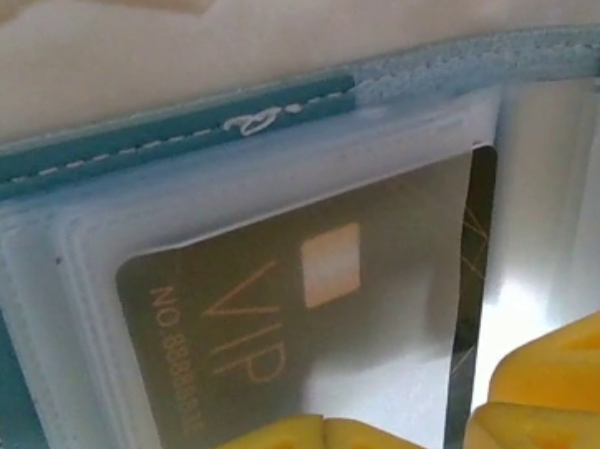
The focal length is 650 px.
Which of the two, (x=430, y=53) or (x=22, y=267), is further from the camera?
(x=430, y=53)

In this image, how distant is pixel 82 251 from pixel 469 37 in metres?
0.062

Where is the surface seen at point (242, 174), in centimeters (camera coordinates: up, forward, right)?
(0.6, 7.7, -0.7)

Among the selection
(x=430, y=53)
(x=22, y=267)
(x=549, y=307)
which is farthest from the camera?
(x=549, y=307)

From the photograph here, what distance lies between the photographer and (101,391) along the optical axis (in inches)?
3.17

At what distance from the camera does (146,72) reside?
7.5 cm

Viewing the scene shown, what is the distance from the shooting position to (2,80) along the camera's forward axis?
2.70 inches

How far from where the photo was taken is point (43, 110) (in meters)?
0.072

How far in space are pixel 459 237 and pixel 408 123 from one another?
0.022m

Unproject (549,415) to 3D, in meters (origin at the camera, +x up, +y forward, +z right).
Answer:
(-0.024, 0.080, 0.031)

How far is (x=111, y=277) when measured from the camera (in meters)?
0.074

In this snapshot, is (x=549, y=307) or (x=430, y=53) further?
(x=549, y=307)

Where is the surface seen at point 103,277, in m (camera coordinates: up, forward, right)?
(-0.006, 0.073, -0.022)

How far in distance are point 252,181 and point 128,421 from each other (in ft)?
0.114

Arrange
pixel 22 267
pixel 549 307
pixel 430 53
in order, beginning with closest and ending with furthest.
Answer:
pixel 22 267 < pixel 430 53 < pixel 549 307

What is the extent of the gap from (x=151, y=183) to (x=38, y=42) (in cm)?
1.9

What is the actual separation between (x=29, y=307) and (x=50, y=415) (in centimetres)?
1.7

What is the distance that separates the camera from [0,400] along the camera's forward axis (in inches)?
3.14

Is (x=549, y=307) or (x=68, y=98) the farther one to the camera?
(x=549, y=307)

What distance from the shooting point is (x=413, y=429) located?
0.368 ft

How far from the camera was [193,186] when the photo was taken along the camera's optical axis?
0.246ft

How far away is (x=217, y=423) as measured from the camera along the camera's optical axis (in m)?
0.089

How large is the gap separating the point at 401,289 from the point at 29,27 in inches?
2.33
